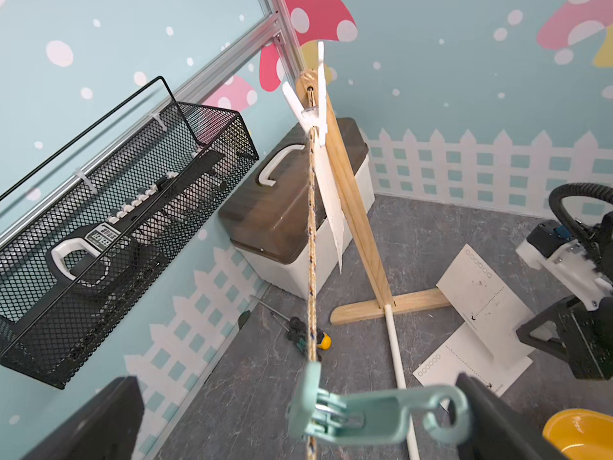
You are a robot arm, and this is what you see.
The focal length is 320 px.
1. Shift needed to aim at the white clothespin near (312,116), excluding any forward motion, in inches?
right 0.6; up 1.4
2. Along the approach direction, how far is the white clothespin near (312,116) past the fingertips, in inches? Just the number.
8.0
